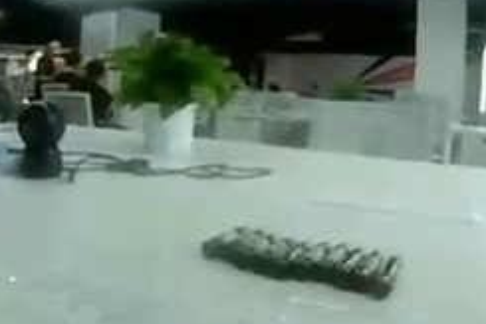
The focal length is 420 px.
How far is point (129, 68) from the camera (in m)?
0.980
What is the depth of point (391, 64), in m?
5.379
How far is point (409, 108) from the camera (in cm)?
149.4
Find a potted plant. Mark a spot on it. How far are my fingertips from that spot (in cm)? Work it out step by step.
Where the fingertips would meet: at (324, 313), depth: about 12.8 cm
Potted plant: at (171, 74), depth: about 99.6 cm
Forward = object depth - fingertip depth = 99.6 - 12.8 = 86.8 cm
Right of the fingertips: about -30.3 cm
Down from the fingertips: about -22.4 cm
Straight-line distance = sqrt(forward^2 + right^2 + down^2) = sqrt(86.8^2 + (-30.3)^2 + (-22.4)^2) = 94.6 cm
